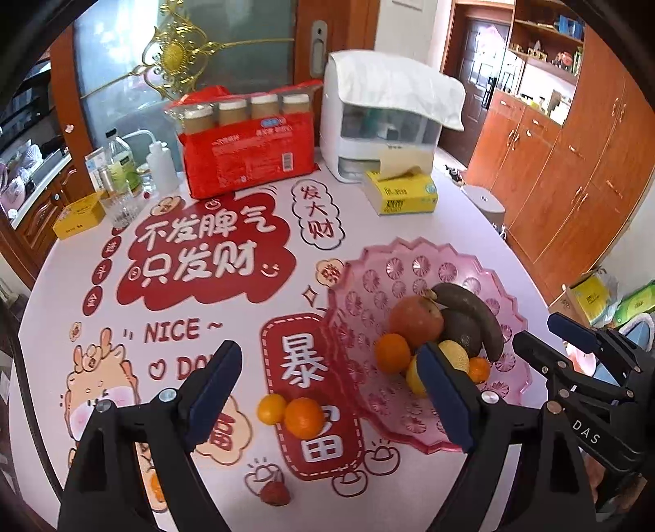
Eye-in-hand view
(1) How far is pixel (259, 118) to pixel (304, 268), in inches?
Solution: Roughly 12.4 inches
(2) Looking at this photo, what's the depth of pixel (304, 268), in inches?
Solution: Roughly 15.0 inches
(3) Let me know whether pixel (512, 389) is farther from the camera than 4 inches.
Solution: Yes
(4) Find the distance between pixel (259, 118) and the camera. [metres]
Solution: Roughly 0.410 metres
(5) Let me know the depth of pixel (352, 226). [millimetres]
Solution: Roughly 448 millimetres
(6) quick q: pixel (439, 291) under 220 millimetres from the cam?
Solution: No
